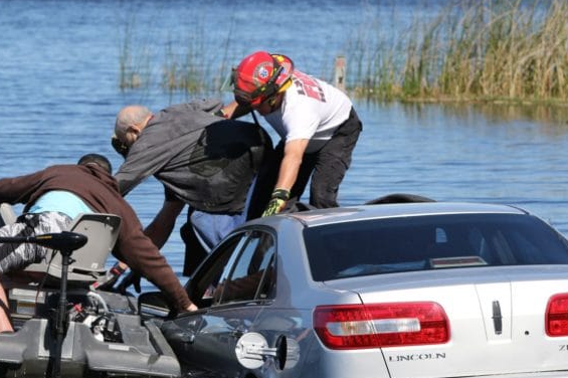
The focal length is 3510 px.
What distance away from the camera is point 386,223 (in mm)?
17597

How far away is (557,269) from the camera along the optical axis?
16507mm

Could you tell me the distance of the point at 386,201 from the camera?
65.7 ft

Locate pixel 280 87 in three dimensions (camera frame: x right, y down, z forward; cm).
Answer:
(-2, -65, 2269)

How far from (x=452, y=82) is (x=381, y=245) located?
44.8 metres

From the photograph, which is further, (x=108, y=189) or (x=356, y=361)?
(x=108, y=189)

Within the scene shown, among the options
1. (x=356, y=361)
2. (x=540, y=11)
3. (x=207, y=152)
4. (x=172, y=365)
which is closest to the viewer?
(x=356, y=361)

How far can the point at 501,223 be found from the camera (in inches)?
692

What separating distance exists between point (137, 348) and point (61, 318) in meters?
1.19

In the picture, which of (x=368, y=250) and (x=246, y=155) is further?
(x=246, y=155)

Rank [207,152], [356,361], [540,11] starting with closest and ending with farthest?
[356,361] < [207,152] < [540,11]

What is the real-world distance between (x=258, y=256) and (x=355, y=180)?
25209mm

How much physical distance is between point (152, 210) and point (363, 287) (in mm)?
21878

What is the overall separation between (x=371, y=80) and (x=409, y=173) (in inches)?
827

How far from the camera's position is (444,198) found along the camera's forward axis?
1564 inches

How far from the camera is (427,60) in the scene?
6288cm

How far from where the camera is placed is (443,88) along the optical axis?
62755 millimetres

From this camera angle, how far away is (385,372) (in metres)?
15.9

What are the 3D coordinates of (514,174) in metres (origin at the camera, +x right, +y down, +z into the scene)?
(2.95, -0.19, 45.12)

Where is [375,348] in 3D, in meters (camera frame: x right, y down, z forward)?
(0.41, 0.72, 15.90)

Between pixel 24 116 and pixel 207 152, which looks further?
pixel 24 116

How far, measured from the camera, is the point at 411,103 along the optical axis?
6428cm

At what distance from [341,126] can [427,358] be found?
8.24m
